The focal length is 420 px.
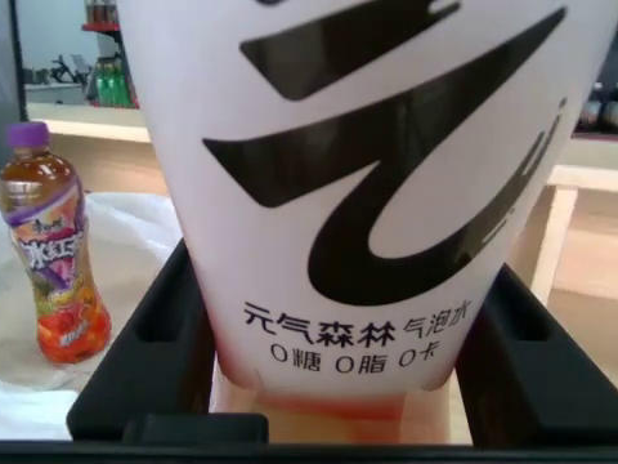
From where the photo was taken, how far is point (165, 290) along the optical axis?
0.300ft

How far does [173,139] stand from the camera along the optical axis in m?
0.059

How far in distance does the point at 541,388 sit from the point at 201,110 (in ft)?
0.224

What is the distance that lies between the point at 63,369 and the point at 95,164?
44.3 centimetres

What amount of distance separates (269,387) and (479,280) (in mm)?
46

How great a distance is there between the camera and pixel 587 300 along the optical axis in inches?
19.09

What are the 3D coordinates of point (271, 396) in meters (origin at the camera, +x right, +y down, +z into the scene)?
(-0.008, 0.034, 0.088)

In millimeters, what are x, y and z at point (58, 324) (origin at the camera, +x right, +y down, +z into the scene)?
(-224, 82, 367)

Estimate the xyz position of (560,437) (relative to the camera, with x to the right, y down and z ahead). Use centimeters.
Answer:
(3.8, 3.1, 6.4)

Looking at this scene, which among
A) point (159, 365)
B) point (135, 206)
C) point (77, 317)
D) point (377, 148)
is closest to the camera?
point (377, 148)

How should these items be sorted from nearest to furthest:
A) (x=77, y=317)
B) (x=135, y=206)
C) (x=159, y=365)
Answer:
1. (x=159, y=365)
2. (x=77, y=317)
3. (x=135, y=206)

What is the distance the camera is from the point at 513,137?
0.053 metres

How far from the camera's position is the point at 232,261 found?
68mm

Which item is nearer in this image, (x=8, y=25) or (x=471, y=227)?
(x=471, y=227)

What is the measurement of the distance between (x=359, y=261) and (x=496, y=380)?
1.55 inches

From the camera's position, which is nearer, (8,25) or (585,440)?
(585,440)

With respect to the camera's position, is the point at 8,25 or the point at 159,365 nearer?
the point at 159,365

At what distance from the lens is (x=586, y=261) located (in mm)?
477

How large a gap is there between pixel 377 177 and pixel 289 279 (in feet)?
0.073

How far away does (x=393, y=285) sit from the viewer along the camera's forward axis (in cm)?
6.6

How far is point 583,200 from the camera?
44.8 cm

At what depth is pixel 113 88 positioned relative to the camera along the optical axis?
1.958 metres
